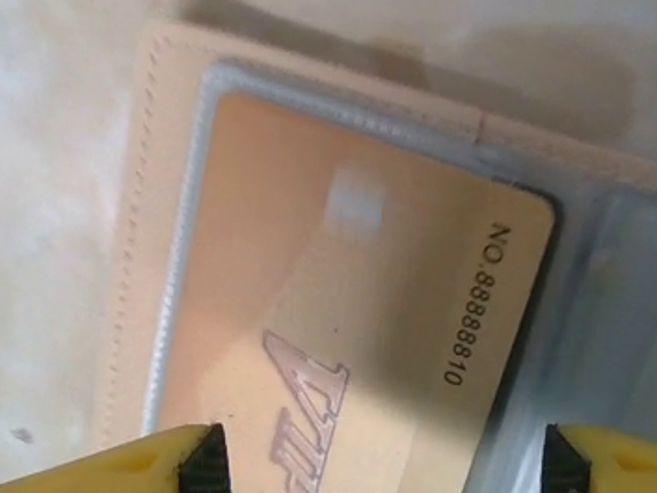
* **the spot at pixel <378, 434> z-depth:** 115 mm
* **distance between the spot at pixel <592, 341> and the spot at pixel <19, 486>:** 69 mm
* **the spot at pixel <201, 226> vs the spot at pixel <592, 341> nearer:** The spot at pixel <592, 341>
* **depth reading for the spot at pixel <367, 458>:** 117 mm
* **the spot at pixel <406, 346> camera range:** 109 mm
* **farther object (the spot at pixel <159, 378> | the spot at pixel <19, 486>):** The spot at pixel <159, 378>
